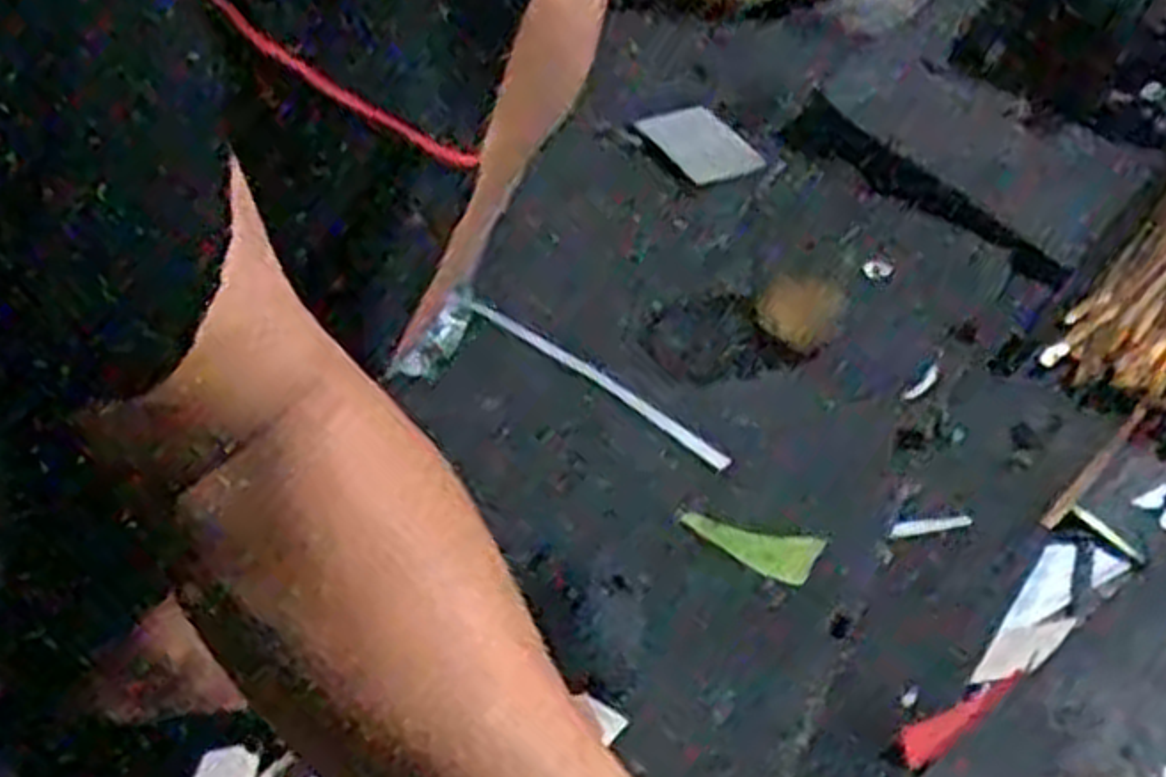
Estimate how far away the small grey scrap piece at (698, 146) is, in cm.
89.1
